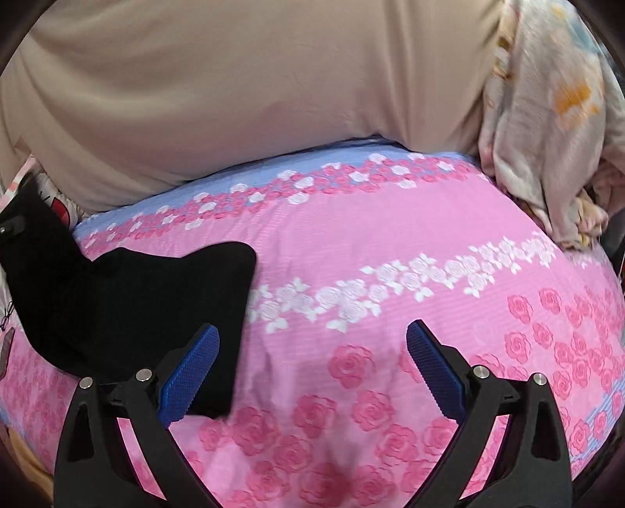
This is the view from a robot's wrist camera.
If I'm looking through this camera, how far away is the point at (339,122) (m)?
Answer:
0.438 metres
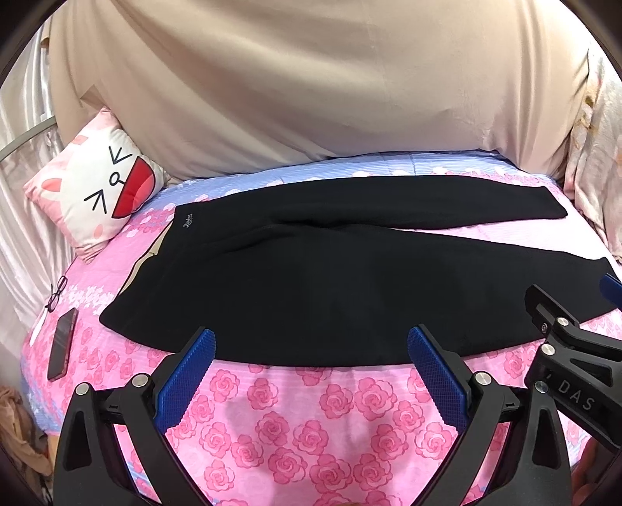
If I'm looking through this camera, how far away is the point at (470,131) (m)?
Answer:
0.416 metres
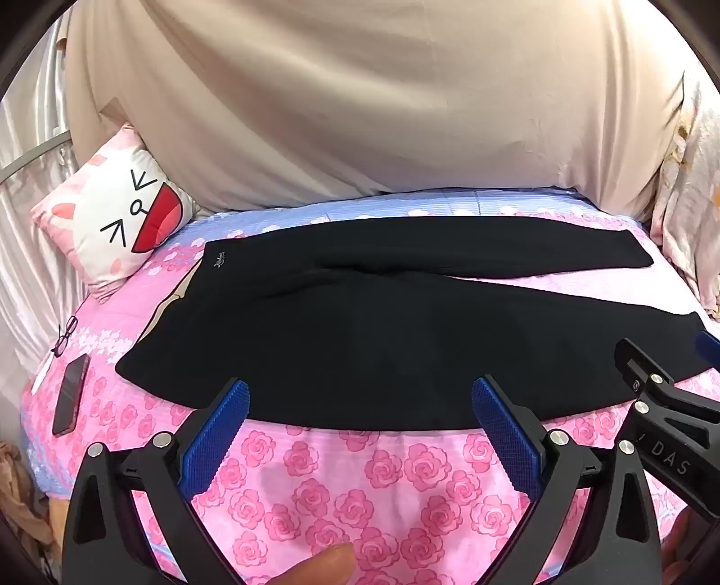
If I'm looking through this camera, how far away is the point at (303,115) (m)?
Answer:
0.393 metres
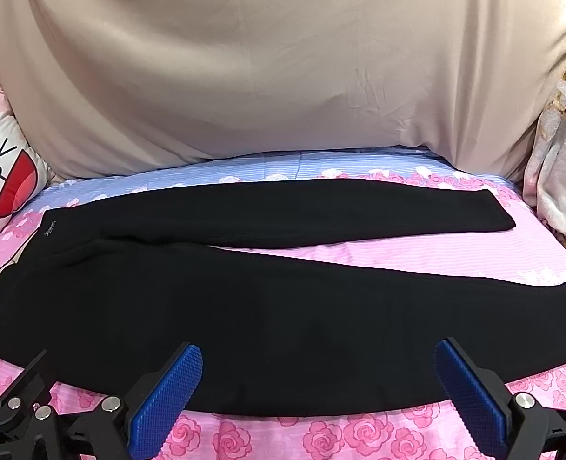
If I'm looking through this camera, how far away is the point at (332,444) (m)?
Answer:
0.159 metres
